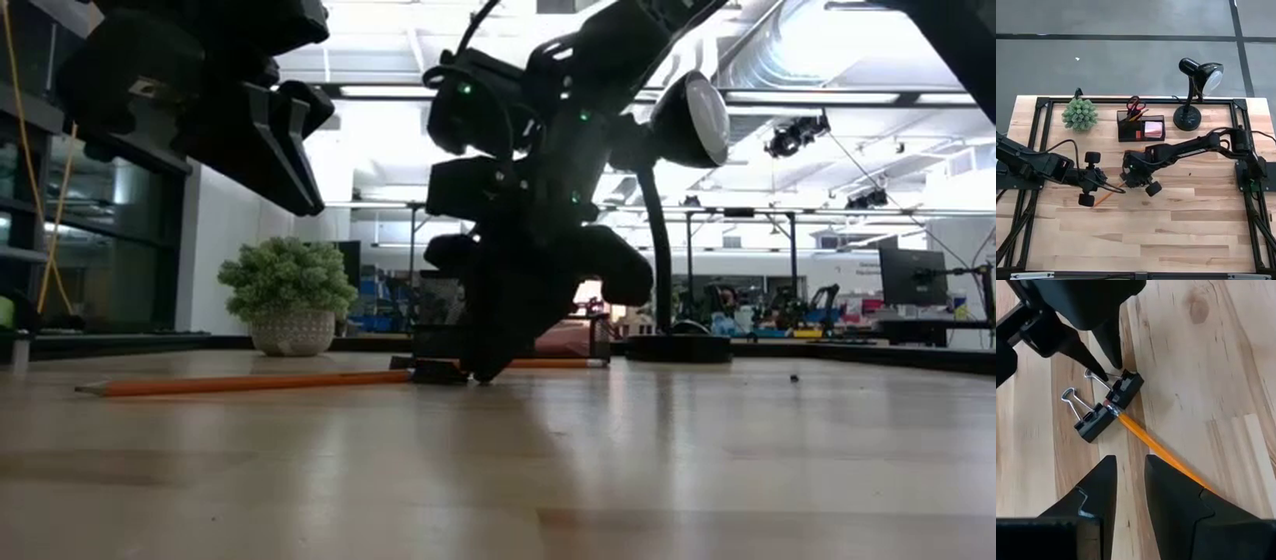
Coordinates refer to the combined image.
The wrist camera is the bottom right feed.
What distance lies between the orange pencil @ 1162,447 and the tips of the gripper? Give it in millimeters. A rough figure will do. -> approximately 107 mm
